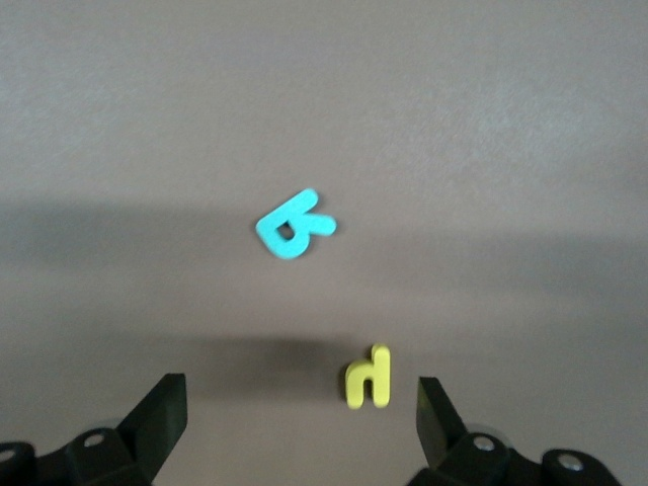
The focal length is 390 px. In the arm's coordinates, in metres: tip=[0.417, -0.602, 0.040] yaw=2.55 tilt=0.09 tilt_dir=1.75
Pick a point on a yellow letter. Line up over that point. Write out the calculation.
Yellow letter: at (362, 370)
Going straight down, the gripper lands at: (302, 347)
Gap right in the picture: about 0.032 m
Gap up in the picture: about -0.012 m
Picture right, in the arm's axes = (cos(yaw), sin(yaw)) = (cos(2.55), sin(2.55)) = (-0.830, 0.558)
Picture up, in the arm's axes = (-sin(yaw), cos(yaw)) = (-0.558, -0.830)
Move = gap right * picture right + gap up * picture up = 0.032 * (-0.830, 0.558) + (-0.012) * (-0.558, -0.830) = (-0.020, 0.028) m
New position = tip + move = (0.417, -0.602) + (-0.020, 0.028) = (0.397, -0.574) m
Length of the move = sqrt((-0.020)^2 + 0.028^2) = 0.034 m
Already lined up (within 0.02 m)? 0.034 >= 0.02, so no
